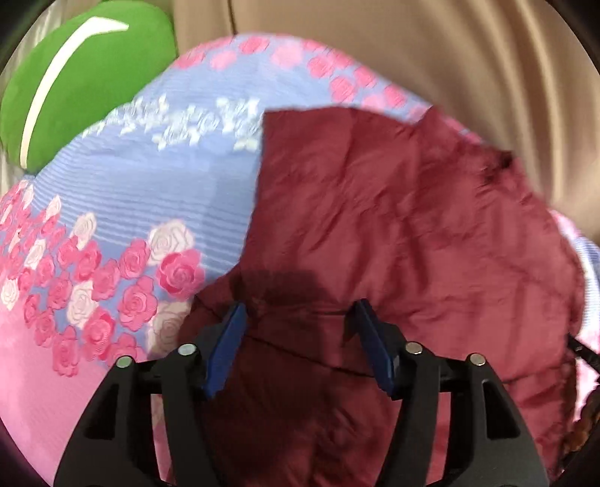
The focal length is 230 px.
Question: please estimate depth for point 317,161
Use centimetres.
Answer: around 16.1 centimetres

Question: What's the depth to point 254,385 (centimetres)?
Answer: around 10.3 centimetres

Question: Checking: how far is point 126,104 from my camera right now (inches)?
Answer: around 7.8 inches

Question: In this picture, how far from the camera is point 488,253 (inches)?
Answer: around 5.3 inches

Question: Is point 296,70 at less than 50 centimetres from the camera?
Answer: yes

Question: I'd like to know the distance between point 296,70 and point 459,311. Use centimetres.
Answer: around 29.1 centimetres

